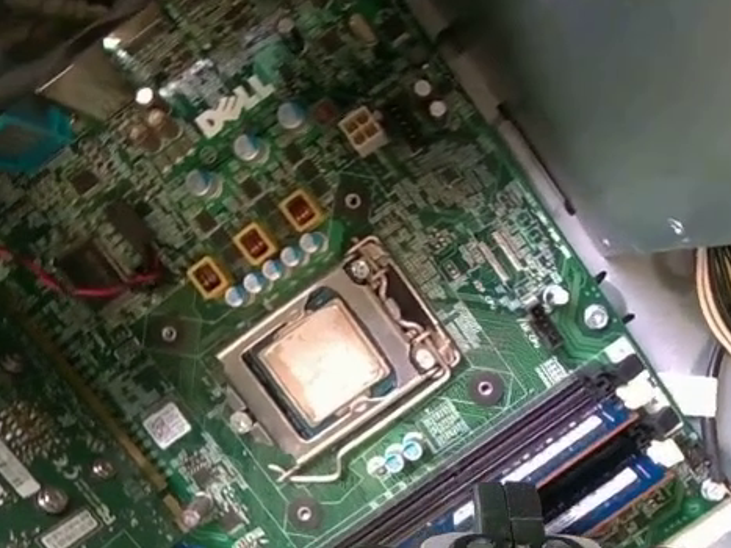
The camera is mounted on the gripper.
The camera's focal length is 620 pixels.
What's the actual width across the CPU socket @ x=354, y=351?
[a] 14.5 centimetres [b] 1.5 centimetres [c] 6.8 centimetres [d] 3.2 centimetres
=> c
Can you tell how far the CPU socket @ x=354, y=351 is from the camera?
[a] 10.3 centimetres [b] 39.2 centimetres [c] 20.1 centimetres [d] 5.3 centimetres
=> c
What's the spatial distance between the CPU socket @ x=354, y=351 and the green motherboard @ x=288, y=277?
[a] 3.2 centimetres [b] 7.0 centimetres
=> a
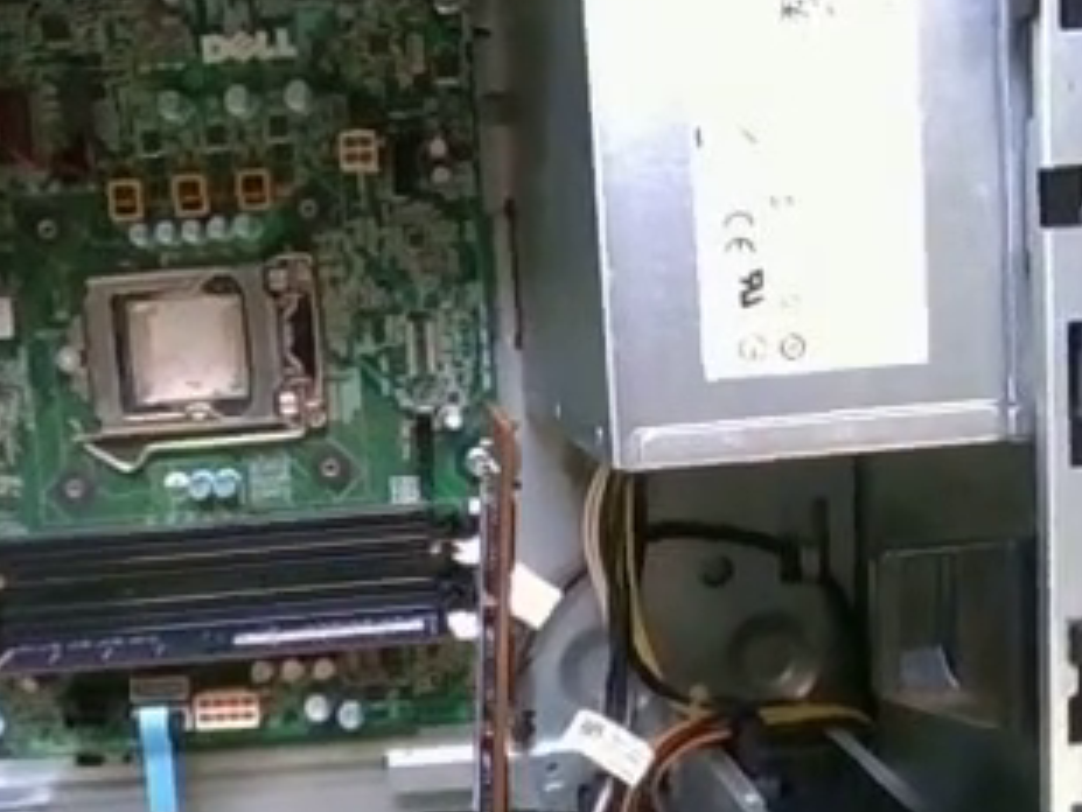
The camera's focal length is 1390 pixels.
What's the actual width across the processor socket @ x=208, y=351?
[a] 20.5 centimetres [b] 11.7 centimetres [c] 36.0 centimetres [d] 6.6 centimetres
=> d
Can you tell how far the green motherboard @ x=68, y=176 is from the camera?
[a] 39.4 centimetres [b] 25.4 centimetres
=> a
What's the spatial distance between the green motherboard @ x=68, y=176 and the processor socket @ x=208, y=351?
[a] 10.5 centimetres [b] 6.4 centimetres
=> b
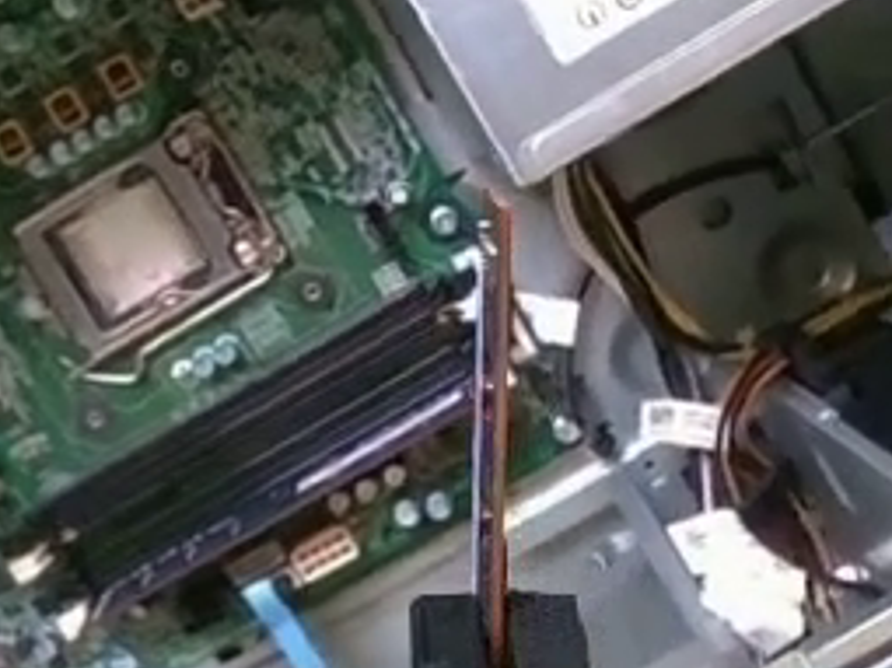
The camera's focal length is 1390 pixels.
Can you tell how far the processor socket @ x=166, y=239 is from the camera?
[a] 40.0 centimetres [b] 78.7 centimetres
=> a
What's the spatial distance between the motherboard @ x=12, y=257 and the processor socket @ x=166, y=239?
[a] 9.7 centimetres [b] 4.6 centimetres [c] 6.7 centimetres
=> b
